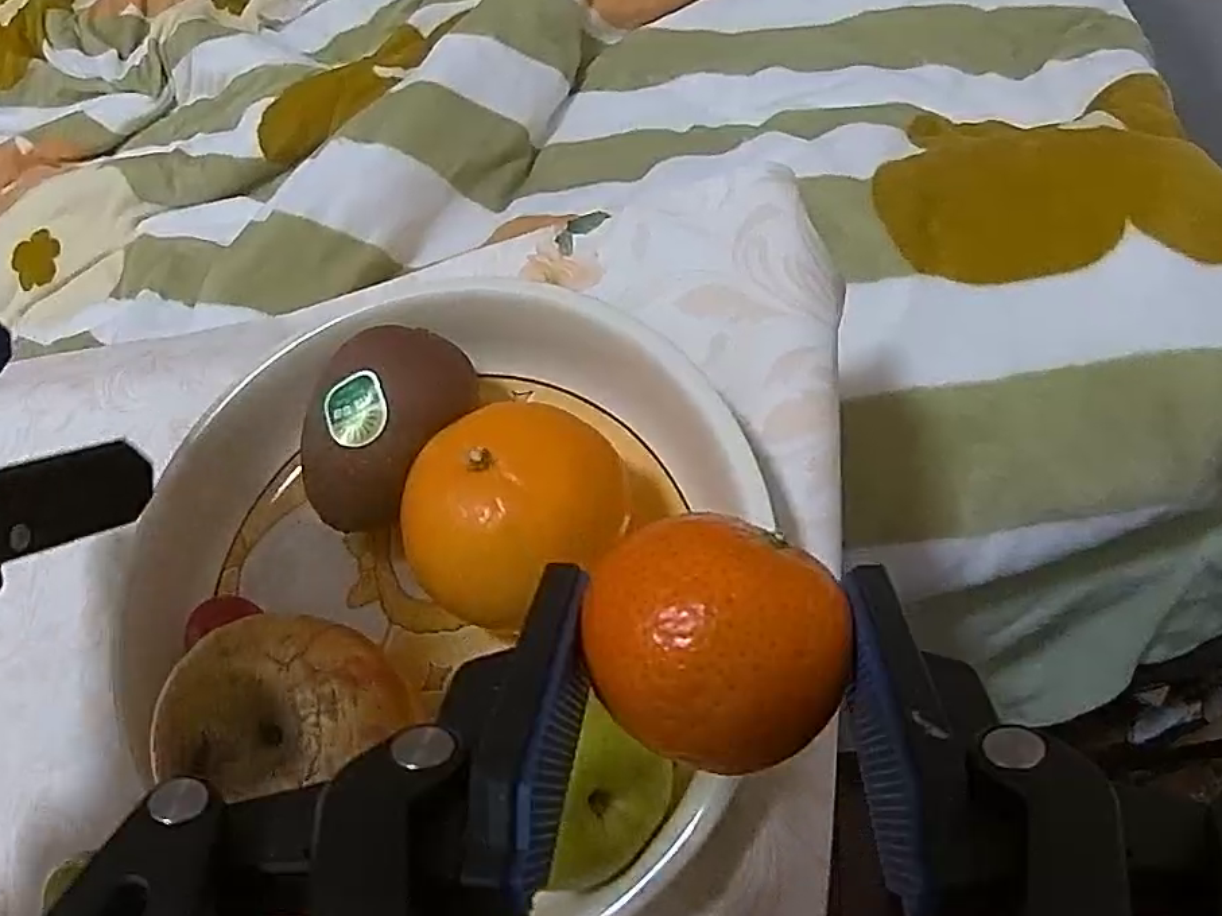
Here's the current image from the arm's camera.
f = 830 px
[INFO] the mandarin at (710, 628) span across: 4 centimetres
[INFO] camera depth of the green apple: 15 centimetres
